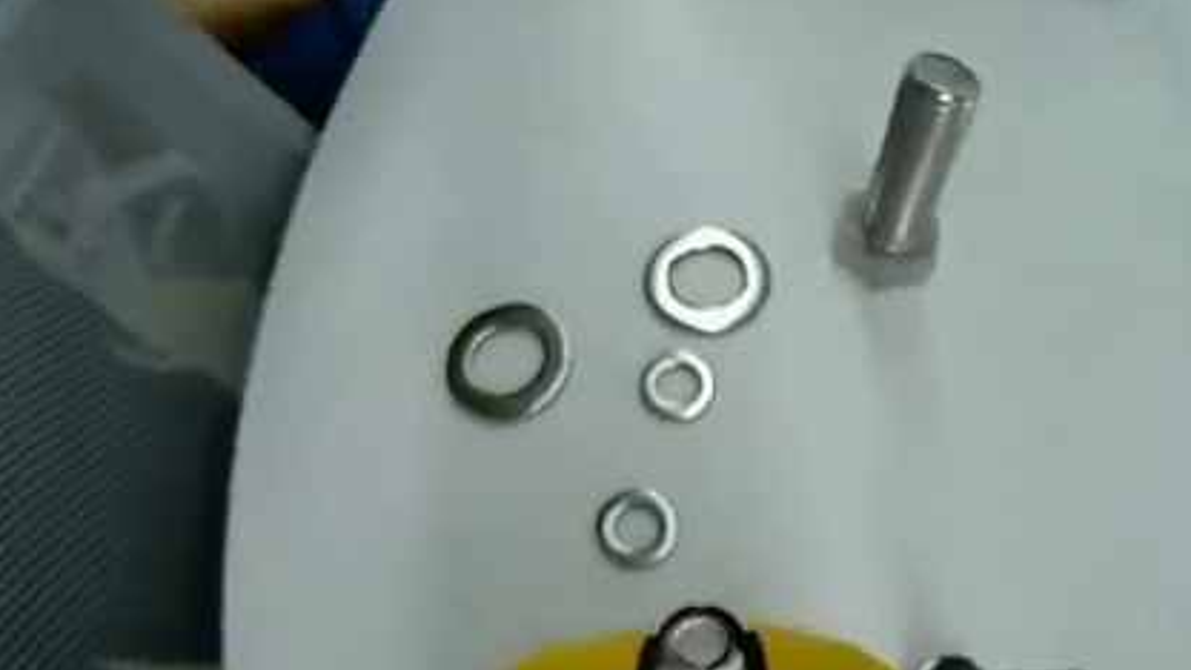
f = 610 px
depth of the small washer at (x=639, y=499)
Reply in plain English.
From where the picture was taken, the small washer at (x=639, y=499) is about 5.7in away.
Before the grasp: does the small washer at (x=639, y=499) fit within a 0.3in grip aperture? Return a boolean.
False
